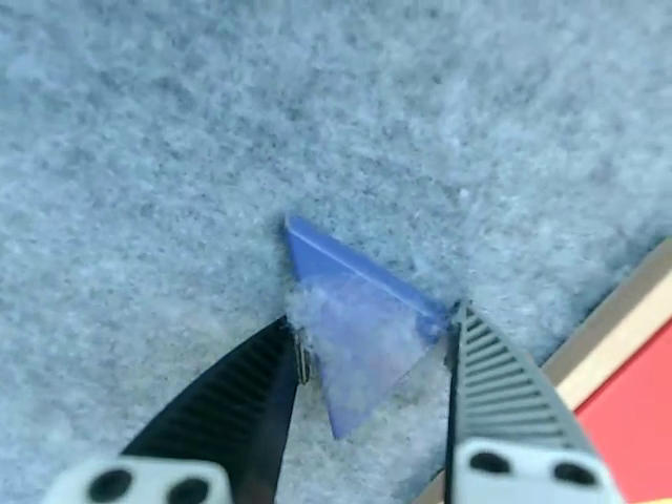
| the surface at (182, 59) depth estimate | 9.1 cm |
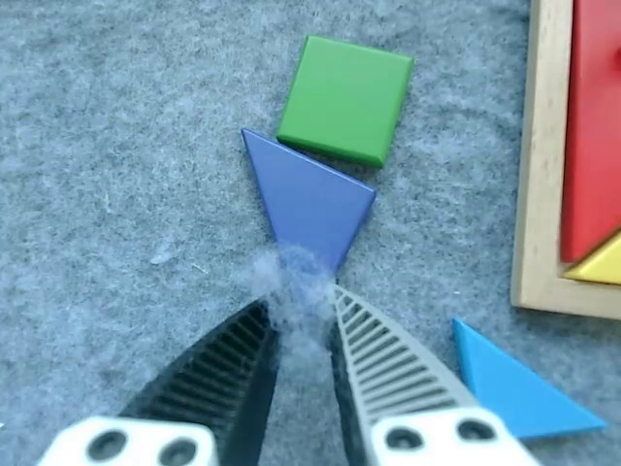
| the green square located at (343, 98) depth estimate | 13.3 cm |
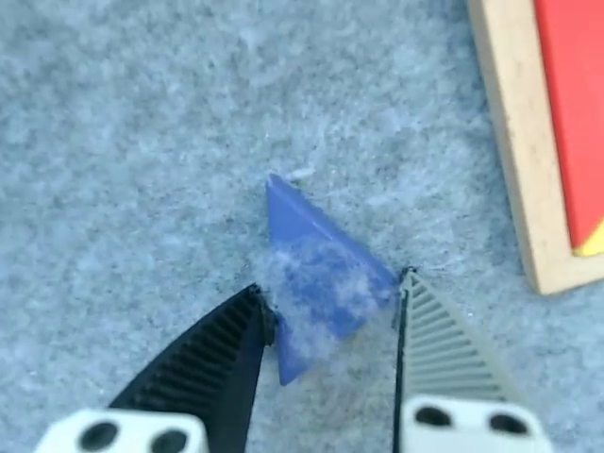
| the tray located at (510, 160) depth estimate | 9.6 cm |
